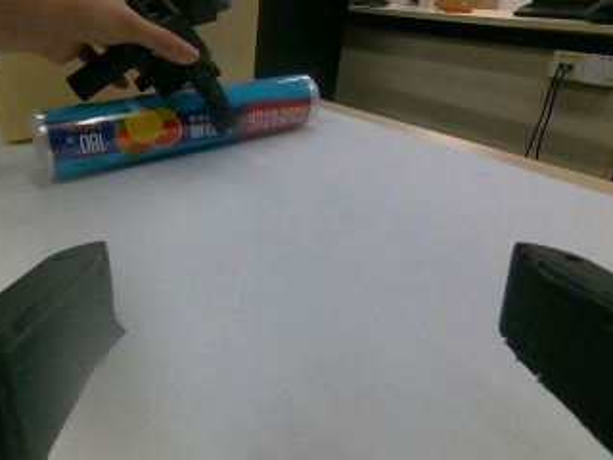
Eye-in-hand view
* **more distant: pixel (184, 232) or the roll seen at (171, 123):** The roll seen at (171, 123)
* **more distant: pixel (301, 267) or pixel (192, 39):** Pixel (192, 39)
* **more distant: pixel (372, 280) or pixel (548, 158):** Pixel (548, 158)
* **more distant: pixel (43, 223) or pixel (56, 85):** Pixel (56, 85)
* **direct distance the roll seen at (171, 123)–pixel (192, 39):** 76 mm
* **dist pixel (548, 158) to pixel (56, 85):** 1410 mm
